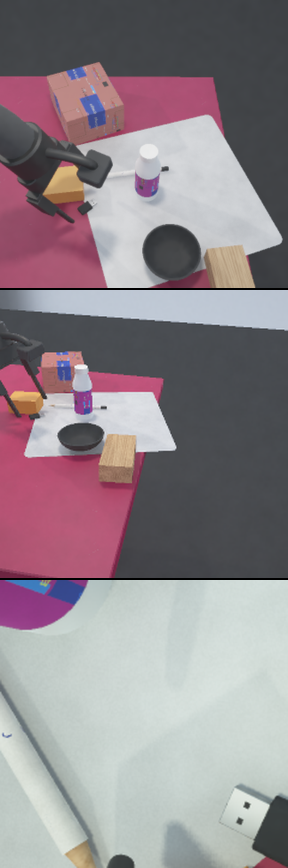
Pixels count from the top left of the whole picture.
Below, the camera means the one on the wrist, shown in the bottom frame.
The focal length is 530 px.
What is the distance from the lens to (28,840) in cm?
19.0

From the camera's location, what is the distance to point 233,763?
0.536ft

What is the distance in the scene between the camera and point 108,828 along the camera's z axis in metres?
0.179

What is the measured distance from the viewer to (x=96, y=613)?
0.581 feet

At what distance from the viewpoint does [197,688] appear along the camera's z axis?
16.6 cm
